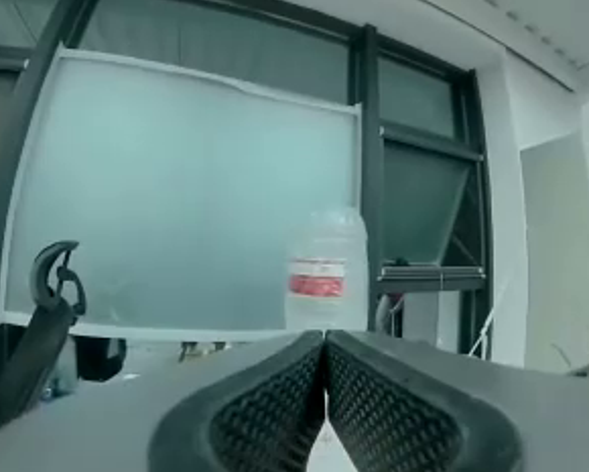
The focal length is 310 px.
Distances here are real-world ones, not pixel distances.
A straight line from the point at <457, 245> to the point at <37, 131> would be 251.3 centimetres long.
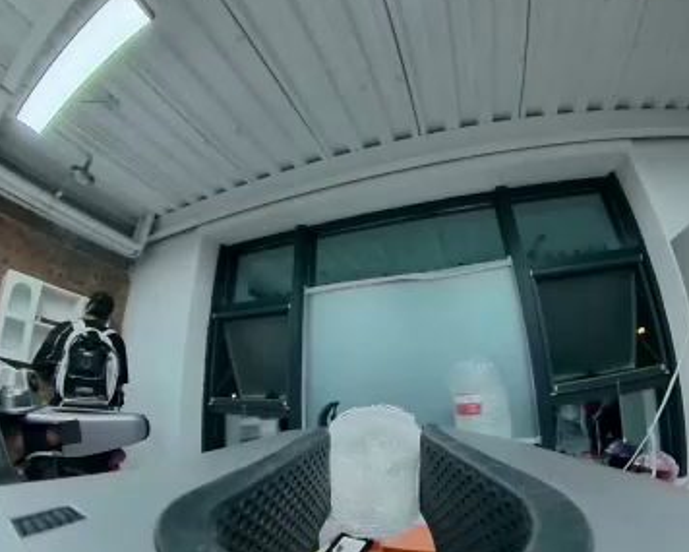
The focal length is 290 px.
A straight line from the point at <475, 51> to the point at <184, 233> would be 285.0 centimetres long.
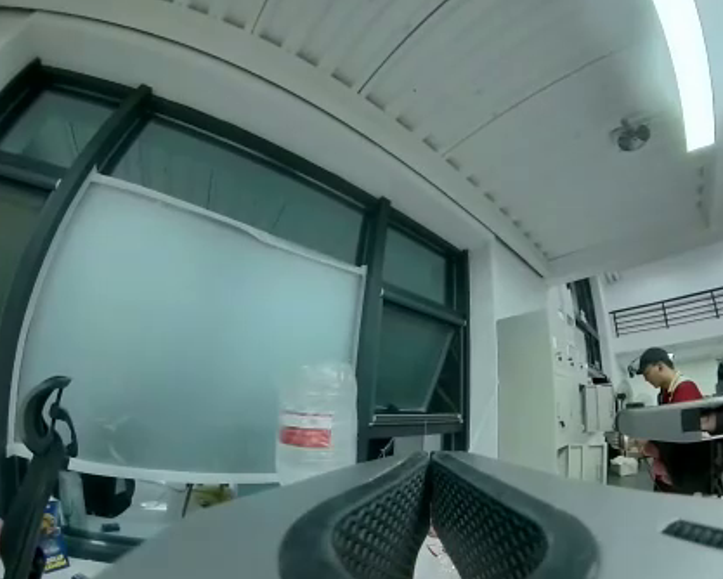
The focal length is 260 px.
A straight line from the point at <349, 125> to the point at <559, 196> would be 177.2 centimetres long.
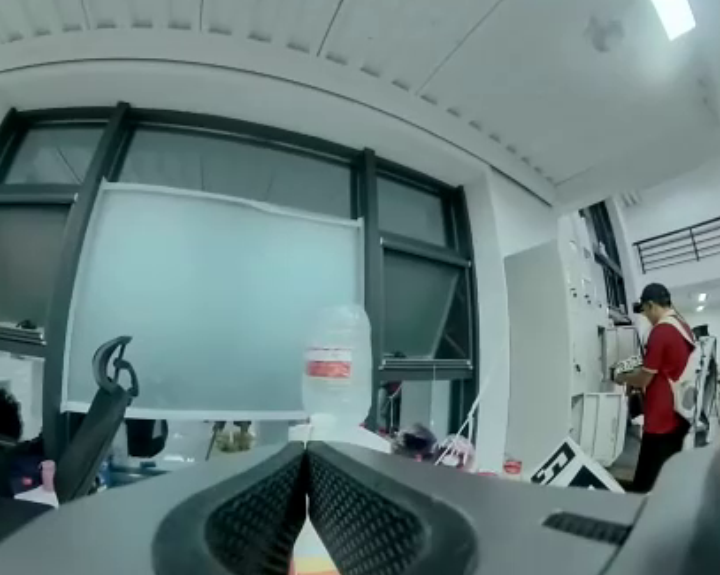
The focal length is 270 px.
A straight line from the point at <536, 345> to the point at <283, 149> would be 210.4 centimetres long.
